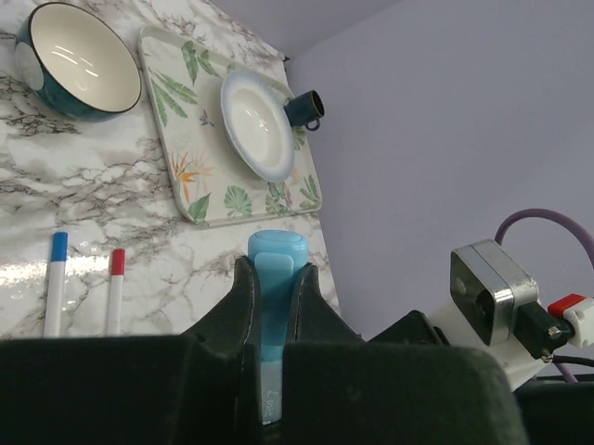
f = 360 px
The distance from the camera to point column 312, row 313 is 9 cm.
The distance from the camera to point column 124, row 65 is 41 cm.
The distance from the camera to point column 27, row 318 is 32 cm.
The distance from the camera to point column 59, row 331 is 33 cm.
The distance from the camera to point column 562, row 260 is 69 cm.
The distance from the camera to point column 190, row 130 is 55 cm.
